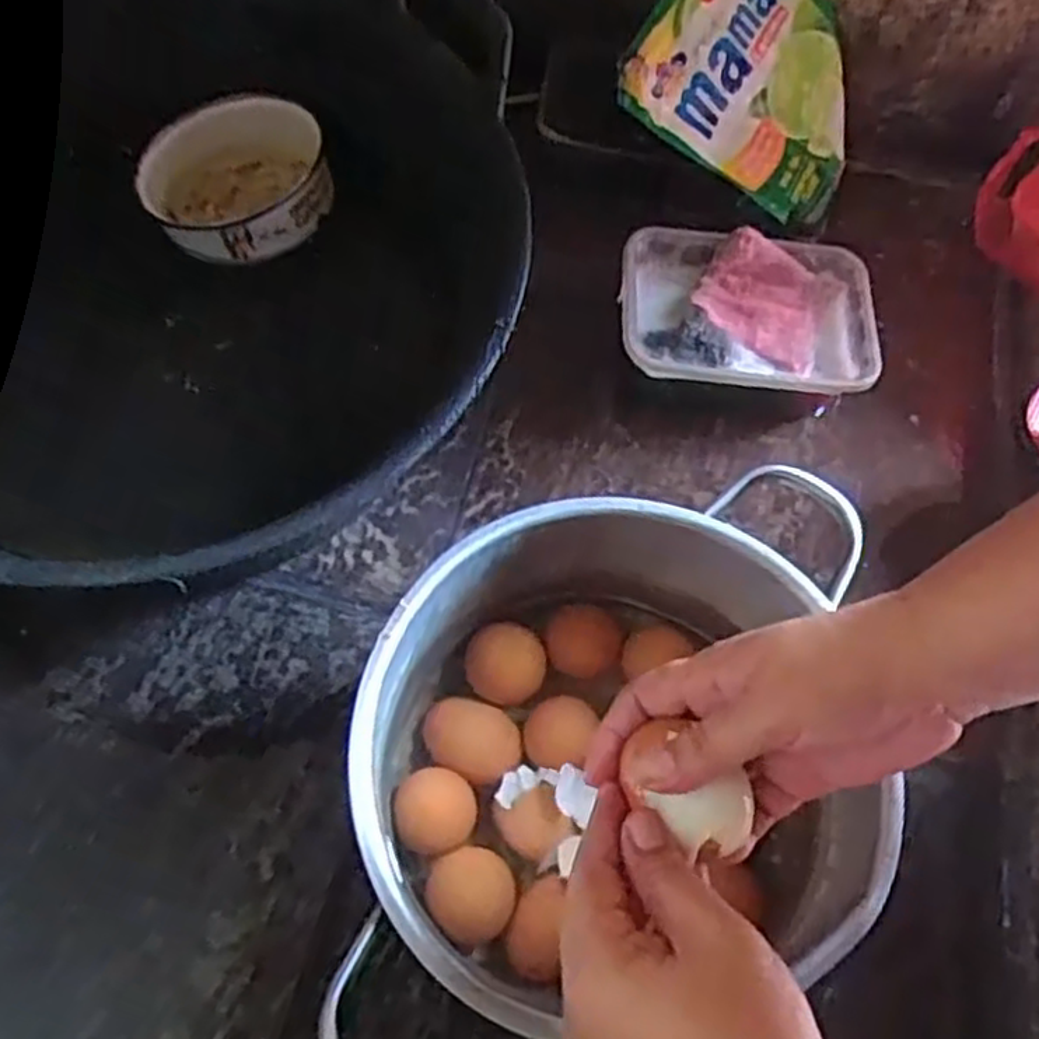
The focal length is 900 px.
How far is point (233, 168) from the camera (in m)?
0.551
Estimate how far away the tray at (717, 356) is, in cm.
61.2
